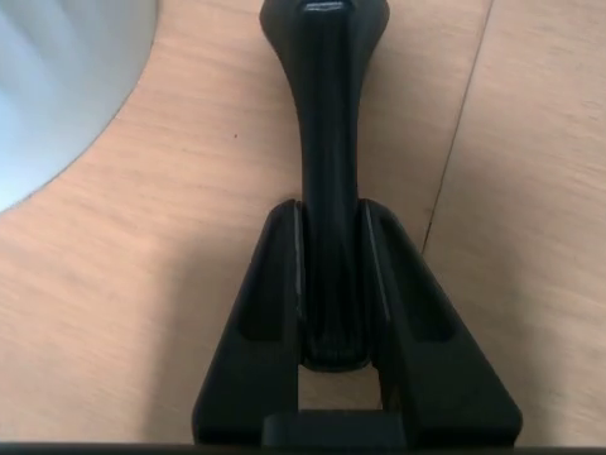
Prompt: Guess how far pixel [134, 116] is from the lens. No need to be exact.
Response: 17 centimetres.

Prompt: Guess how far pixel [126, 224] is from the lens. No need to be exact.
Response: 15 centimetres.

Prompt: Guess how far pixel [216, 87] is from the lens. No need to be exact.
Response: 17 centimetres.

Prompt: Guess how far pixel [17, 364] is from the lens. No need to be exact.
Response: 14 centimetres.

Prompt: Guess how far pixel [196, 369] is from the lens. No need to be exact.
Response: 14 centimetres.

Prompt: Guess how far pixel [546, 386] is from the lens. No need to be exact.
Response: 13 centimetres.

